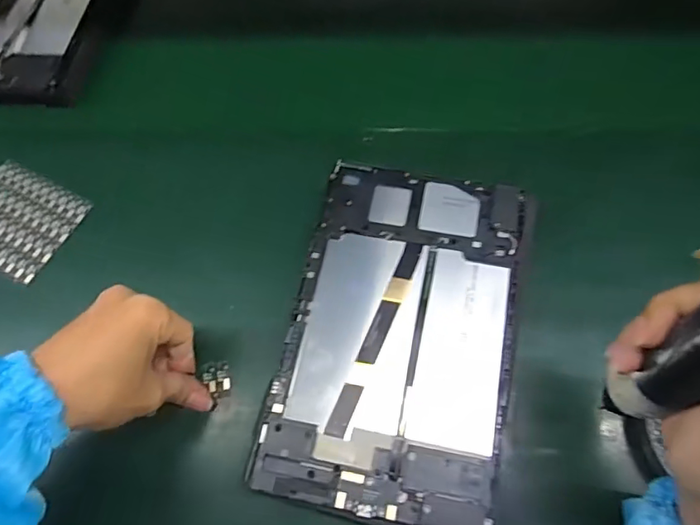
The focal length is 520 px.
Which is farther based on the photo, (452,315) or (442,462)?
(452,315)

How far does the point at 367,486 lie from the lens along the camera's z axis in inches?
12.51

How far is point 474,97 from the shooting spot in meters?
0.481

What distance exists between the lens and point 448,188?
39.6cm

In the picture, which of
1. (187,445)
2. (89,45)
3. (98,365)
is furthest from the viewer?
(89,45)

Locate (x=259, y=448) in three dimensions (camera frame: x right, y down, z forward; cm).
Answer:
(-5.6, 11.8, 33.3)

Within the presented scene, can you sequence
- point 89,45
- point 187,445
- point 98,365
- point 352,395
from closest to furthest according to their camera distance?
1. point 98,365
2. point 352,395
3. point 187,445
4. point 89,45

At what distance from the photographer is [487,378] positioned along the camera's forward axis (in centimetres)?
34.0

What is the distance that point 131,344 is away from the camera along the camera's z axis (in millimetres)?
309

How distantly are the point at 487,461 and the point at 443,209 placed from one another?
17.8 centimetres

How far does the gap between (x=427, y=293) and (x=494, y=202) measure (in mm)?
89

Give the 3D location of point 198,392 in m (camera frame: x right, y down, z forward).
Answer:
(-0.104, 0.090, 0.365)

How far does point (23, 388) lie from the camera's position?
27.6 cm

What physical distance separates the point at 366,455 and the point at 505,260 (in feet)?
0.537

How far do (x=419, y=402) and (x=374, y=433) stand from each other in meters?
0.037

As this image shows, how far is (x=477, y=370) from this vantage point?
0.343 m

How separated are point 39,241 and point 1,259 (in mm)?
31

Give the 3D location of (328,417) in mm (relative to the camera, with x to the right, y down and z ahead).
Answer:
(-13, 100, 338)

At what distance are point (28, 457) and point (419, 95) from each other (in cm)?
41.0

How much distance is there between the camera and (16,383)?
0.277m

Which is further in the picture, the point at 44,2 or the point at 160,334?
the point at 44,2

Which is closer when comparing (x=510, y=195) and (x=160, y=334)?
(x=160, y=334)

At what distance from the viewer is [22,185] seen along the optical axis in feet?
1.486
